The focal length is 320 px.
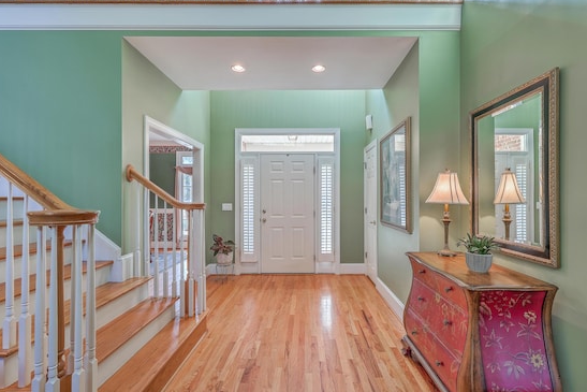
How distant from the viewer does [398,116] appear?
3316 mm

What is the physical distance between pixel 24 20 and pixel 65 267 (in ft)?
7.03

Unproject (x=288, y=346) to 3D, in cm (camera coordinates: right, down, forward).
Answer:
(-4, 124, 261)

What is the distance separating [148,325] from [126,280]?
1.90ft

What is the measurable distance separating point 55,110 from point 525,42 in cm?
357

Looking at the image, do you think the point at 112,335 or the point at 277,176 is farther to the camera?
the point at 277,176

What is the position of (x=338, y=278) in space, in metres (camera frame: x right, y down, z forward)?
(0.68, 1.24, 4.71)

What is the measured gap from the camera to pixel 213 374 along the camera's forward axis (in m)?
2.22

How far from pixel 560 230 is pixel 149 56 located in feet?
11.5

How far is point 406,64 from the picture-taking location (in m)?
3.07

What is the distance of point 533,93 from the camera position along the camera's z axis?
178 cm

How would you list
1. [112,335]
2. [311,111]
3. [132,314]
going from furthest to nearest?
[311,111], [132,314], [112,335]

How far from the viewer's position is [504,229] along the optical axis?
207 cm

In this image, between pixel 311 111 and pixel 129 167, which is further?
pixel 311 111

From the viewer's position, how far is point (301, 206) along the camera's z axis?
5.04m

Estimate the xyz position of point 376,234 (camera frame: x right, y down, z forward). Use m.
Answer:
(1.14, 0.53, 4.31)

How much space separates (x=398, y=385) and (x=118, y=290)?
6.94ft

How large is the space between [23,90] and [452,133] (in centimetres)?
370

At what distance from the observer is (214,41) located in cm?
280

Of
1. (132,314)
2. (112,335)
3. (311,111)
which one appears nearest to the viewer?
(112,335)

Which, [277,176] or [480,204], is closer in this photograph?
[480,204]

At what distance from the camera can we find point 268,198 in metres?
5.05

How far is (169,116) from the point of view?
11.9 ft
